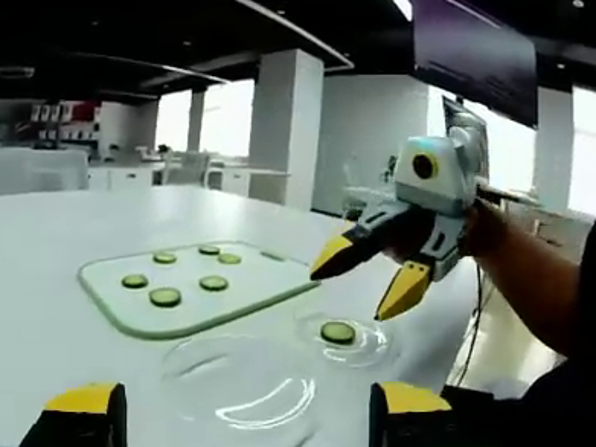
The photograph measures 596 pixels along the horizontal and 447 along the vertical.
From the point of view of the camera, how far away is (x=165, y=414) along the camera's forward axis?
162 mm

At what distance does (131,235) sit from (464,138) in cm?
52.5

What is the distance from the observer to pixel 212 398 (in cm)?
18.7

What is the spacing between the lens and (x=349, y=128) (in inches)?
205.63

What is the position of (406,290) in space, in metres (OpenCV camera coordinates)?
(0.081, 0.048, 0.226)

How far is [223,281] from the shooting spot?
362mm

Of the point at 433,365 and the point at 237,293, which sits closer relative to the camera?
the point at 433,365

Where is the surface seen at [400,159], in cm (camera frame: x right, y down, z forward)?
(10.0, -6.1, 30.0)

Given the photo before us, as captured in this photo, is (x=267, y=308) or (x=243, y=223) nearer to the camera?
(x=267, y=308)

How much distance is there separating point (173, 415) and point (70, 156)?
3.916 feet

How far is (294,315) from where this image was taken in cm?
32.9

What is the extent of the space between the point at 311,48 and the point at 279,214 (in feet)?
14.45

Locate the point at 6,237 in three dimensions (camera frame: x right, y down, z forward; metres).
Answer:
(-0.500, 0.022, 0.391)

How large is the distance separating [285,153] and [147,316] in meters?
4.48

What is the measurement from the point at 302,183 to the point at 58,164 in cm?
407.3

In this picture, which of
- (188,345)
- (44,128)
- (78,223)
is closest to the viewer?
(188,345)

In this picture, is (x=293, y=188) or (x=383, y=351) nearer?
(x=383, y=351)

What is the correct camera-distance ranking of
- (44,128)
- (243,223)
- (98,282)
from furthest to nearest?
(44,128) > (243,223) > (98,282)

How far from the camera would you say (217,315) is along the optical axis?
0.29 metres

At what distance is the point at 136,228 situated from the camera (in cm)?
57.4

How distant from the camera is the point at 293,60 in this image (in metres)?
4.39

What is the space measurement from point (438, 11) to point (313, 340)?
0.99 metres

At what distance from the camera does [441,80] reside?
805 mm
